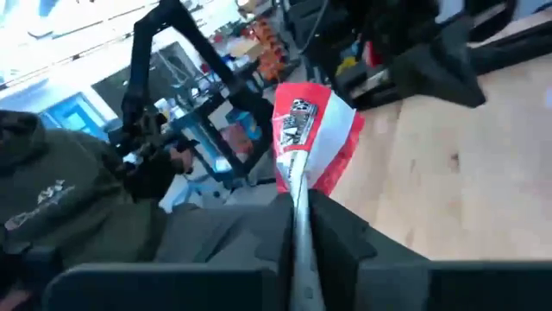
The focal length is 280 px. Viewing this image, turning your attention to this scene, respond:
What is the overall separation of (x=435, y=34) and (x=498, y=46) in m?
0.30

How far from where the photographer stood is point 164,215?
735mm

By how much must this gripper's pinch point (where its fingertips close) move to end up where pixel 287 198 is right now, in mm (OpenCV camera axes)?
(-7, -4, -14)

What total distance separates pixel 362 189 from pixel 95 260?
51.4 centimetres

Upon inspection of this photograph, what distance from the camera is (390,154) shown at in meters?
0.41

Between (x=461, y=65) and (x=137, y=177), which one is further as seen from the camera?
(x=137, y=177)

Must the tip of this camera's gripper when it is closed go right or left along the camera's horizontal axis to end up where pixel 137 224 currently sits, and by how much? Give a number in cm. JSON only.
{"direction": "left", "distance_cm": 32.9}

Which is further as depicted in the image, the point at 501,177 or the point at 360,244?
the point at 501,177

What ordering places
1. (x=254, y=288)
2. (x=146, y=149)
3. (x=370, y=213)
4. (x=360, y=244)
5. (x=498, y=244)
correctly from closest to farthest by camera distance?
(x=254, y=288) → (x=360, y=244) → (x=498, y=244) → (x=370, y=213) → (x=146, y=149)

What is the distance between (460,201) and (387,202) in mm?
77

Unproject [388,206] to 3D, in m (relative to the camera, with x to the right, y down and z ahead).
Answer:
(0.135, 0.059, 0.335)

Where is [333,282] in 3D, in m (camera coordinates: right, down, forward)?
(0.015, 0.034, 0.074)

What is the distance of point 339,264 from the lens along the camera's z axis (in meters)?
0.07

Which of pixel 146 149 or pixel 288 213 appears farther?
pixel 146 149

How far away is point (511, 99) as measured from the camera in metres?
0.36

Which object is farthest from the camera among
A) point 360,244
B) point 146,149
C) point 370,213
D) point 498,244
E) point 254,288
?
point 146,149

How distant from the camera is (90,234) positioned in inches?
21.88

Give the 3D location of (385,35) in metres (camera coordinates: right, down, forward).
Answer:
(0.108, -0.119, 0.275)

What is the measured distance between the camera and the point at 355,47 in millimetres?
285

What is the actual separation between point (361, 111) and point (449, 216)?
342 millimetres

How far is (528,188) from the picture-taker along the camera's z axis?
25.5 cm

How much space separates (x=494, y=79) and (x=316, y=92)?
442 mm

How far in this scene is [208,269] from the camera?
0.03 m

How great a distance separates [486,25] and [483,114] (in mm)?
131

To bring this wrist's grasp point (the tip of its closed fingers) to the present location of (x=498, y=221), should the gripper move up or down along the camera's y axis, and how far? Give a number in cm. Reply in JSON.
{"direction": "down", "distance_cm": 3.9}

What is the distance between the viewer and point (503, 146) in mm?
310

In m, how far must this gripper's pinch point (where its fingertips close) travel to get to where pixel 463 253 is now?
0.21
